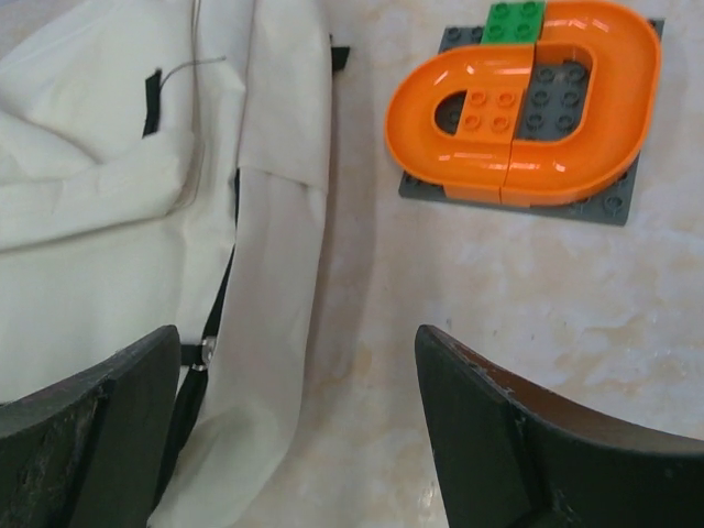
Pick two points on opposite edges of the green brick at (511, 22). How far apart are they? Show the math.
Real size ~ 3.2 cm
Edges: (486, 22), (541, 22)
Size in pixels = 541 - 486 = 55 px
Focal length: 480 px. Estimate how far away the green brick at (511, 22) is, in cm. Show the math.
Depth = focal length * real size / size in pixels = 480 * 3.2 / 55 = 27.9 cm
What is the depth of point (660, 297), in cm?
24.1
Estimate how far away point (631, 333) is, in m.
0.241
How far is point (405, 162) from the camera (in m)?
0.291
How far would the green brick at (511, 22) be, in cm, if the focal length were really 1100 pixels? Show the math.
Depth = focal length * real size / size in pixels = 1100 * 3.2 / 55 = 64.0 cm
